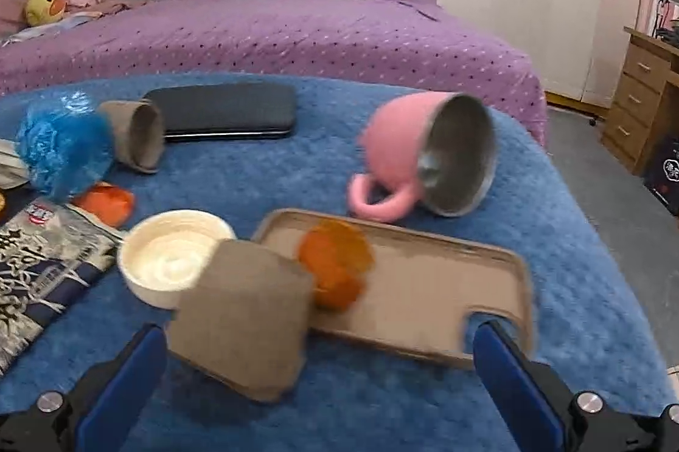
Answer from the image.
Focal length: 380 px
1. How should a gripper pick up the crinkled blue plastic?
Pinch it gently from above, since it is light and squashes easily.
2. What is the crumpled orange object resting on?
The flat tan tray
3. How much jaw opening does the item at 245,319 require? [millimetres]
52 millimetres
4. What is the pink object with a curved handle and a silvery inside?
A mug
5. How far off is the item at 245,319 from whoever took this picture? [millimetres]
136 millimetres
